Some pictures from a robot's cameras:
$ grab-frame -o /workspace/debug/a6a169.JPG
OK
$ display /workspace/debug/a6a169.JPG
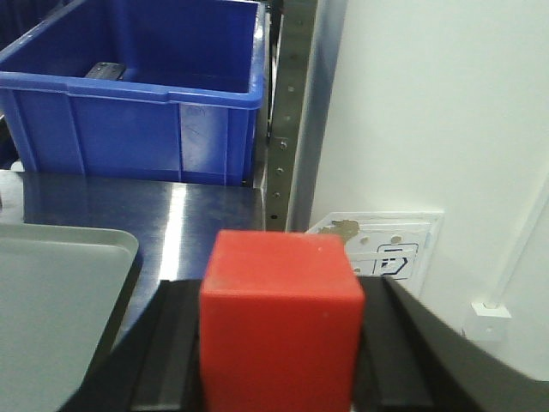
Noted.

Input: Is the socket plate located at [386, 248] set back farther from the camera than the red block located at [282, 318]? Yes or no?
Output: Yes
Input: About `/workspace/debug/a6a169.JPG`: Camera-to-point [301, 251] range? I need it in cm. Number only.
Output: 10.8
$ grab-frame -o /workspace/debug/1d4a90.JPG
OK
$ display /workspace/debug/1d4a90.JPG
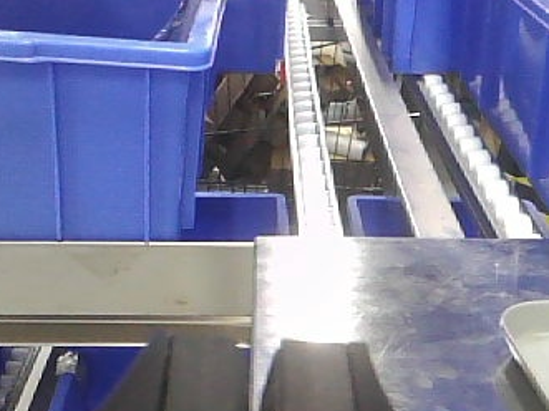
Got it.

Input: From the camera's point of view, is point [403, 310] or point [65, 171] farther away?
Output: point [65, 171]
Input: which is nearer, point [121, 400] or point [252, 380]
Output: point [121, 400]
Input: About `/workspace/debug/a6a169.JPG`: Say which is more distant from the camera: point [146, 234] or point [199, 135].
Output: point [199, 135]
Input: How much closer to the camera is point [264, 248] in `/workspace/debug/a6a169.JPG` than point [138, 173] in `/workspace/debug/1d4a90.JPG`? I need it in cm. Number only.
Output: 46.4
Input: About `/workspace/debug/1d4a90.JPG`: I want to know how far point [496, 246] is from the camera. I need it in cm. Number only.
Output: 56.4
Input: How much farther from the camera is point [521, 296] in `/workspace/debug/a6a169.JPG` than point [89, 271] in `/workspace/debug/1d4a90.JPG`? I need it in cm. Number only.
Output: 44.9
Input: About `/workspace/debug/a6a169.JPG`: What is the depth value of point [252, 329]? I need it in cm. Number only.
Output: 8.9
